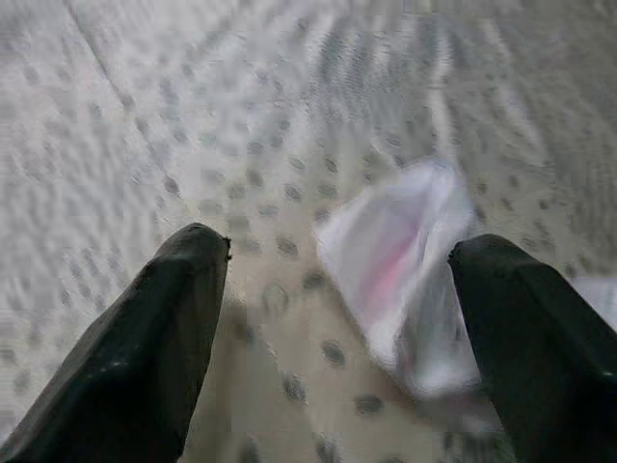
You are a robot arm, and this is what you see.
- closest to lens, the surface at (313, 47) or the surface at (404, 230): The surface at (404, 230)
- depth to the surface at (96, 183): 134 mm
- farther one between the surface at (453, 367) and the surface at (496, 310): The surface at (453, 367)
- the surface at (441, 179) z-depth: 123 mm
- distance from camera to the surface at (431, 225): 117 mm
- point-to-point distance the surface at (96, 183)–the surface at (496, 310): 128 mm
